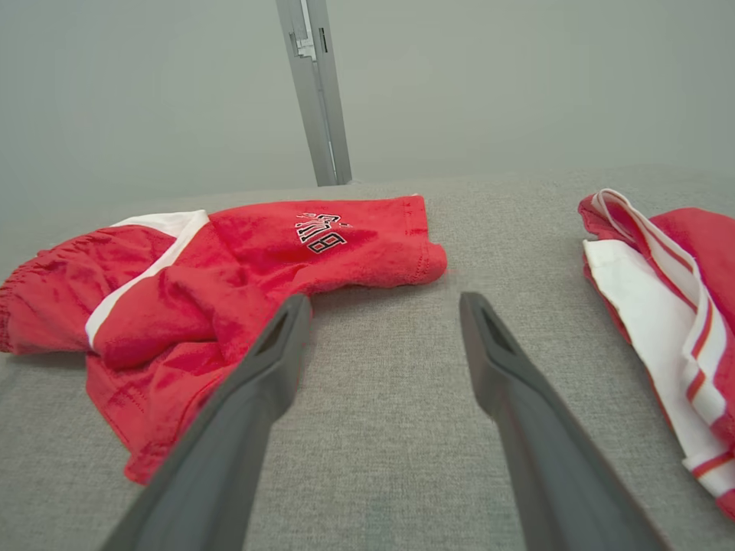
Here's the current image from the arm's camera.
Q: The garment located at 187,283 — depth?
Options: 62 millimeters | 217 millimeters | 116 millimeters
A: 217 millimeters
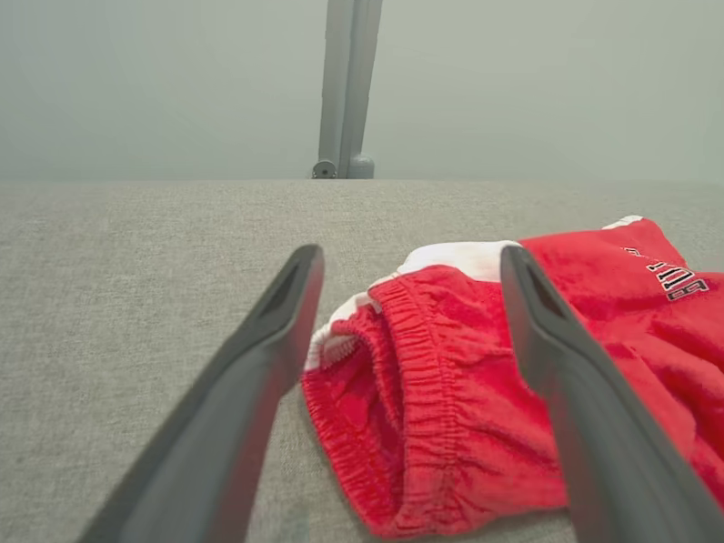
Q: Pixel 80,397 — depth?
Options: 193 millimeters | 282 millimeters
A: 193 millimeters
